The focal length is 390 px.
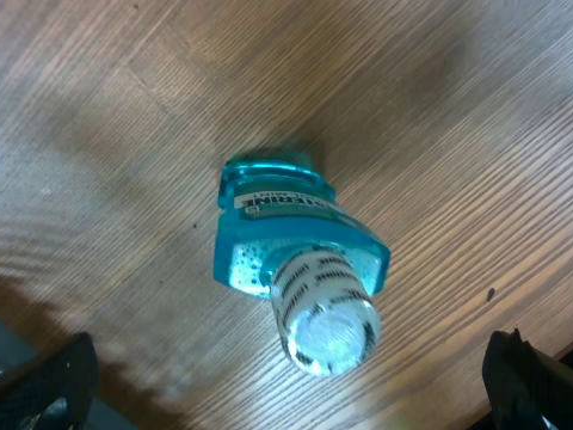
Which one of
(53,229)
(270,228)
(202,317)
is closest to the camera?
(270,228)

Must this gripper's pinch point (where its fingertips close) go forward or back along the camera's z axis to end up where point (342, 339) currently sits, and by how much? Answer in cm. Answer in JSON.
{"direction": "forward", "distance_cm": 2.4}

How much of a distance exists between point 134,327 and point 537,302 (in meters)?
0.355

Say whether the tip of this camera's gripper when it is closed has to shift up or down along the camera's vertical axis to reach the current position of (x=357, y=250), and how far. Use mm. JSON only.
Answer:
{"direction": "up", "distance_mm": 20}

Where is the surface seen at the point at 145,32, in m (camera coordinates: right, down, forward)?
(-0.087, -0.112, 0.237)

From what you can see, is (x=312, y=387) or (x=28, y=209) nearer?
(x=28, y=209)

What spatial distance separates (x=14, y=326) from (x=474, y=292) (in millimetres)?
374

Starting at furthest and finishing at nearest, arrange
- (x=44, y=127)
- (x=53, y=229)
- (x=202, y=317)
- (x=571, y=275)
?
(x=571, y=275)
(x=202, y=317)
(x=53, y=229)
(x=44, y=127)

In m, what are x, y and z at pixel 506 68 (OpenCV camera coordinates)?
(0.158, -0.105, 0.273)

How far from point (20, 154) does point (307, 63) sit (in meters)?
0.196

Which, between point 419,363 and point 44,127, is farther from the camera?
point 419,363

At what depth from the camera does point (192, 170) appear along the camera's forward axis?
270mm

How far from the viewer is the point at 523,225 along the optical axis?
321 millimetres

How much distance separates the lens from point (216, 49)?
245 mm

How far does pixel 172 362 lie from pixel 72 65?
0.233m

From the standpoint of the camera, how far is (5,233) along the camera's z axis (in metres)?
0.268

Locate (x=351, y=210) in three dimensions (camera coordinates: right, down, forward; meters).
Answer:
(0.050, -0.003, 0.295)

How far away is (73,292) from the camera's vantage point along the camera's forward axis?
0.289m

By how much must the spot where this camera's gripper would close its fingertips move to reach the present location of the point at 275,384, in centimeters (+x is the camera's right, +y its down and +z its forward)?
(-1.0, 11.6, 24.8)

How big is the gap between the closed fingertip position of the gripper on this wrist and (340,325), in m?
0.027

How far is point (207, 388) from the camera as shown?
0.334 m

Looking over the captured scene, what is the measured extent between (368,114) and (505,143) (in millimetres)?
114

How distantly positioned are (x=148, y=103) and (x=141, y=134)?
0.021 meters

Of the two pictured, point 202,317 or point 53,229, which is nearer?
point 53,229

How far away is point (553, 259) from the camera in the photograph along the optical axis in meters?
0.337

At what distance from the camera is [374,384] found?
0.358 m

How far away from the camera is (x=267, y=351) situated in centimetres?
32.9
